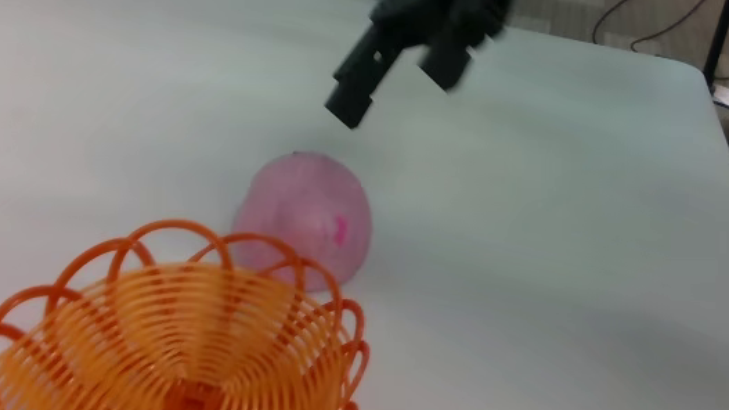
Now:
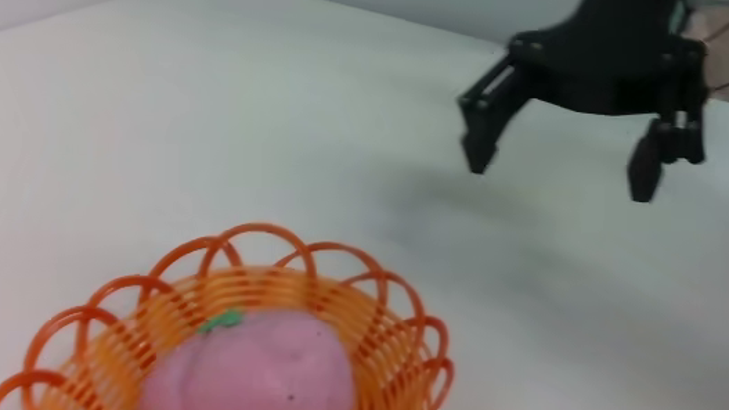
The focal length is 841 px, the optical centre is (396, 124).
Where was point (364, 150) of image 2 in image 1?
[290, 130]
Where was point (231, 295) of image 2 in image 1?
[145, 296]
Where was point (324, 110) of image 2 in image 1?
[248, 91]
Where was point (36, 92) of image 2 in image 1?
out of view
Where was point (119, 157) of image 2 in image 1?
[32, 156]
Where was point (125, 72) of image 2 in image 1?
[37, 65]
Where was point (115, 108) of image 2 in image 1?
[27, 104]
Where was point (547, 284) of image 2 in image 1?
[474, 252]
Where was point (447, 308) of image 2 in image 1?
[374, 285]
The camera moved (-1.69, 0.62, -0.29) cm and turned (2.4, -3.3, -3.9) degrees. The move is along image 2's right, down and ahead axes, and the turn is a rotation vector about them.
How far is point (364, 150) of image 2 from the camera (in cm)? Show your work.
In image 1: (290, 130)
Lens distortion: small
With the camera's turn undone = (290, 130) rotated by (-2.4, 3.3, 3.9) degrees = (337, 160)
Disparity in x = 337 - 364 = -27 px
Pixels from centre = 337 - 396 = -59 px
Depth = (focal length · move right - pixels from centre · move ahead) / disparity = (841 · (-1.69) - (-59) · (-0.29)) / (-27) = (-1421.29 - 17.11) / (-27) = -1438.4 / (-27) = 53.3 cm
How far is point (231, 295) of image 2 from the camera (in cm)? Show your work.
In image 1: (145, 296)
Lens distortion: small
With the camera's turn undone = (145, 296) rotated by (-2.4, 3.3, 3.9) degrees = (183, 314)
Disparity in x = 183 - 231 = -48 px
Pixels from centre = 183 - 396 = -213 px
Depth = (focal length · move right - pixels from centre · move ahead) / disparity = (841 · (-1.69) - (-213) · (-0.29)) / (-48) = (-1421.29 - 61.77) / (-48) = -1483.06 / (-48) = 30.9 cm
